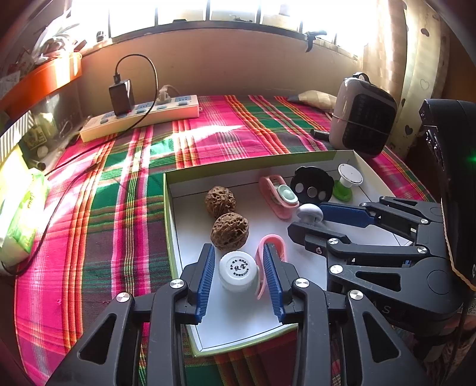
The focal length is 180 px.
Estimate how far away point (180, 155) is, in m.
0.225
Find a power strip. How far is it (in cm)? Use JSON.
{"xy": [181, 107], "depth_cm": 28.9}
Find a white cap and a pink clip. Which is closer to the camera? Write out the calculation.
White cap: pixel (238, 268), depth: about 11.8 cm
Pink clip: pixel (270, 184), depth: about 17.1 cm
Comparison: 11.8 < 17.1
Closer to the camera: white cap
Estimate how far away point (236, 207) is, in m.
0.176
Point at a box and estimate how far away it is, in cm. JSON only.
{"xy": [237, 321], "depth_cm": 11.0}
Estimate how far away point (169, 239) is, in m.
0.112
